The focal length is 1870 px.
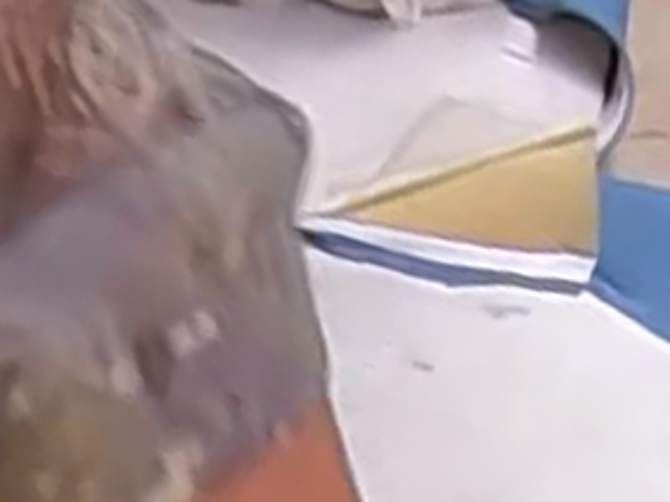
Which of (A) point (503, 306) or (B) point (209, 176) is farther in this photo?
(A) point (503, 306)

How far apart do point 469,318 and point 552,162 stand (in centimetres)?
21.3

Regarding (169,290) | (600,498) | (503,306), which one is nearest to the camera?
(169,290)

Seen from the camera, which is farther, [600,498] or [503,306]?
[503,306]

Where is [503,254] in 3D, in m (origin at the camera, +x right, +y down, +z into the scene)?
(0.133, 0.003, 1.479)

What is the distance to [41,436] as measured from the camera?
0.269 metres

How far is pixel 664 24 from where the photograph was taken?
1841 millimetres

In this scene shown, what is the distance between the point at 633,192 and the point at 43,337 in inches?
50.84

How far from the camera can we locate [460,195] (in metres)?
1.551

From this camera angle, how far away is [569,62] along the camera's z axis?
169.6cm

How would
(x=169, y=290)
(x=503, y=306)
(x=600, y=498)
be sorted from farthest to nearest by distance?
1. (x=503, y=306)
2. (x=600, y=498)
3. (x=169, y=290)

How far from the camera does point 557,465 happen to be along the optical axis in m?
1.265

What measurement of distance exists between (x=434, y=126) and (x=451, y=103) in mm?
27

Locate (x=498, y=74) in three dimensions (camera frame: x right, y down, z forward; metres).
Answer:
(0.151, -0.163, 1.728)

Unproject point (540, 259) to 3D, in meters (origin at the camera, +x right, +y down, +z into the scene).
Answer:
(0.162, 0.007, 1.469)

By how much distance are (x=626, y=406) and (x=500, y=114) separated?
44.7cm

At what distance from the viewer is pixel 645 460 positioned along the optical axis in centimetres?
126.6

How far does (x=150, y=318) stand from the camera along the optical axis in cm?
27.4

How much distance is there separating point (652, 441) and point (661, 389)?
6.2 centimetres

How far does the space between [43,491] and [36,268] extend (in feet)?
0.102

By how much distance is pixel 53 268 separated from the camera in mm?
268

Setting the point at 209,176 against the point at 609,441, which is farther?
the point at 609,441

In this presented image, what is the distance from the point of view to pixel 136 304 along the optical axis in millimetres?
272
